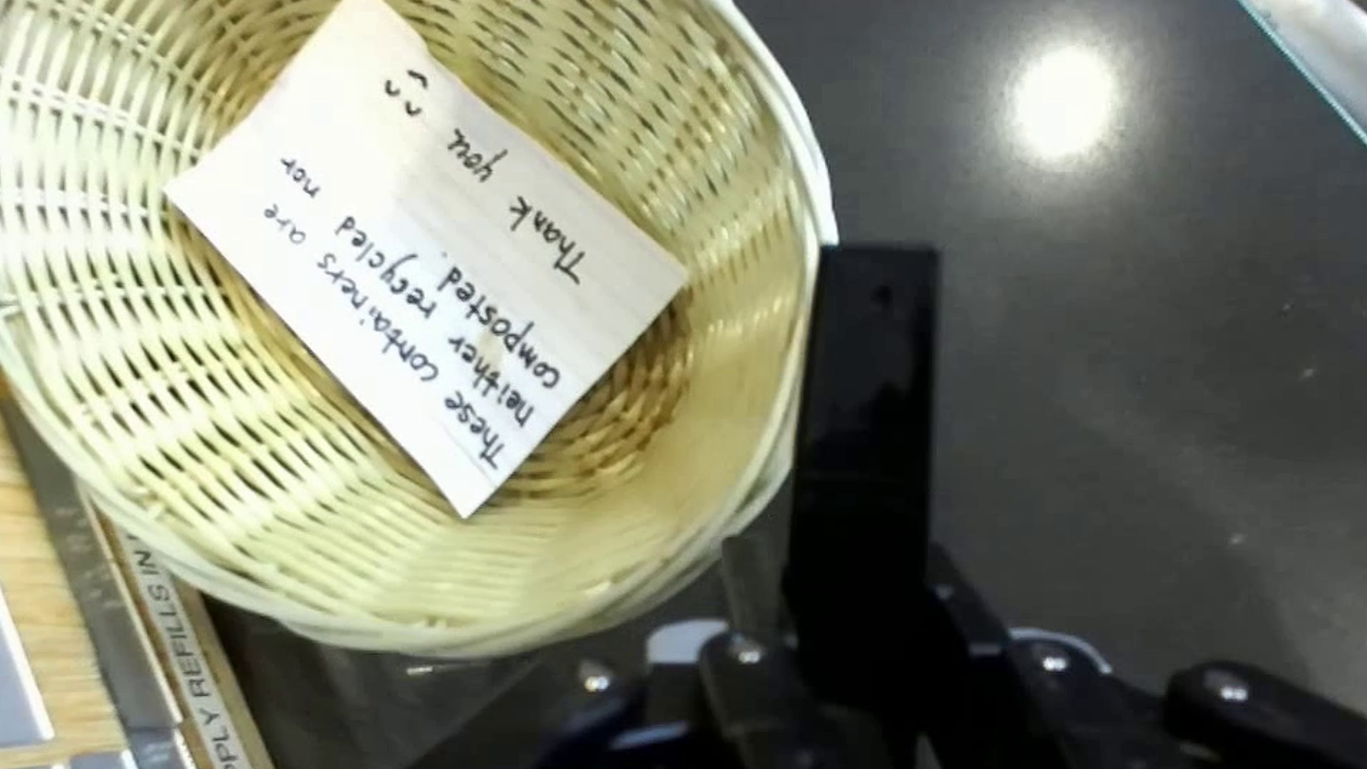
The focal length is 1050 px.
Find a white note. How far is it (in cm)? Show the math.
Pixel: (426, 255)
Endpoints: (316, 355), (523, 132)
Span in pixels = sqrt((523 - 316)^2 + (355 - 132)^2) = 304 px
Physical span ≈ 7.5 cm
Depth = focal length * physical span / span in pixels = 1050 * 7.5 / 304 = 25.9 cm
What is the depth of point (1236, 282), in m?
0.218
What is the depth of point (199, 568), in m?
0.206
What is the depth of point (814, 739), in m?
0.101
